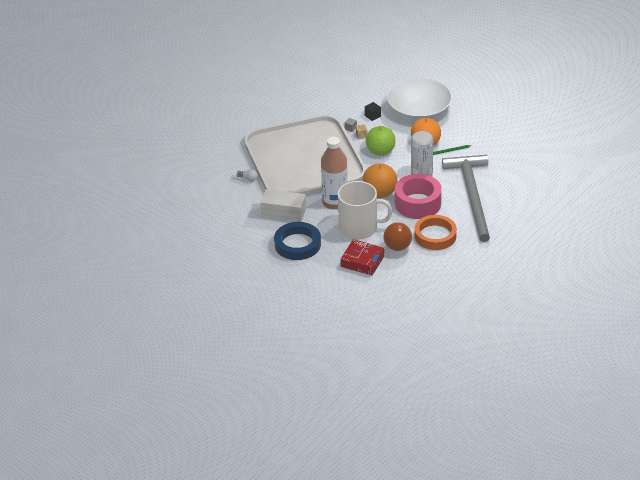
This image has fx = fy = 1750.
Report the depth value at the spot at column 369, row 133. About 4.30 m
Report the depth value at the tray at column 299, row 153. About 4.34 m
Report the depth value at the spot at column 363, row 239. About 4.10 m
